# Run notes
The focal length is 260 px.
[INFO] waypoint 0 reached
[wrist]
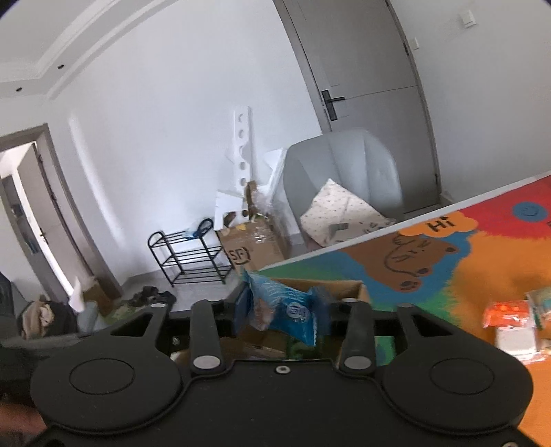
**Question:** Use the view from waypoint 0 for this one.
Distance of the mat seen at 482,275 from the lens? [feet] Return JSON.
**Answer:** {"value_ft": 0.9}

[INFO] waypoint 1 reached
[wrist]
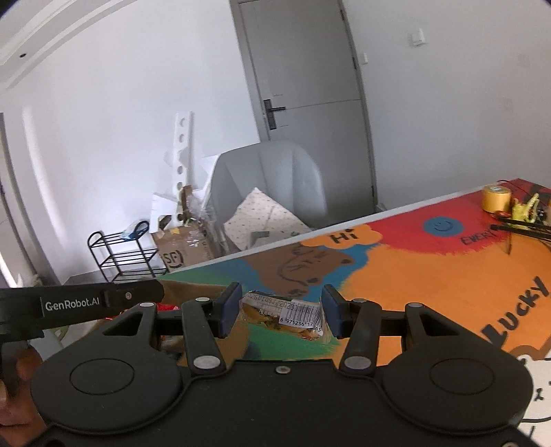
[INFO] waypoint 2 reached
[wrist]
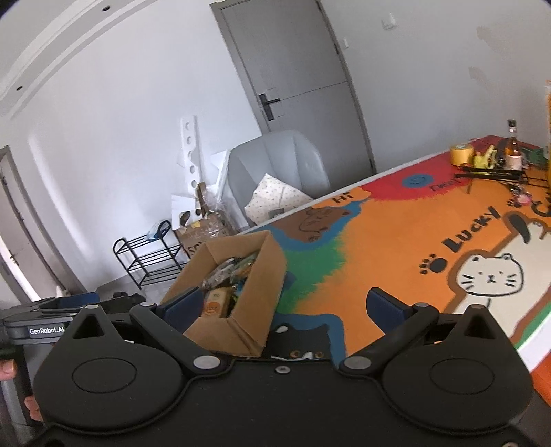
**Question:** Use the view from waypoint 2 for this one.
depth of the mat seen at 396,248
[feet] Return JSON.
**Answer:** {"value_ft": 1.4}

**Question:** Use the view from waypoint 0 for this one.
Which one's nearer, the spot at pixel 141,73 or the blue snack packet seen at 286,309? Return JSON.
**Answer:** {"value": "blue snack packet seen at 286,309"}

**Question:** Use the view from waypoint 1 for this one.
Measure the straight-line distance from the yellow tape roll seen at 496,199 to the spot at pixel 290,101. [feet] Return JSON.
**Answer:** {"value_ft": 5.2}

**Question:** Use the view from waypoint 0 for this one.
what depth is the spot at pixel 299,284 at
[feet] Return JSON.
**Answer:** {"value_ft": 0.9}

